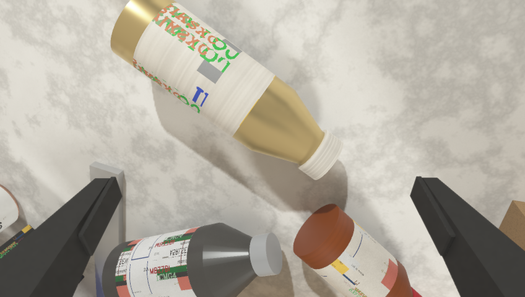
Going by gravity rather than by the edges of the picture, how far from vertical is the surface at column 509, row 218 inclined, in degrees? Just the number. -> 0
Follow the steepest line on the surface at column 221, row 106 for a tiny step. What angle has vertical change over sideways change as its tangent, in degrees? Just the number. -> 3
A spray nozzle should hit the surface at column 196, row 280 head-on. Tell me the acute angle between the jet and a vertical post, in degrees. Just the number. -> 21
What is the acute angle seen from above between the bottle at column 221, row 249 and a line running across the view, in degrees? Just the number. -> 23
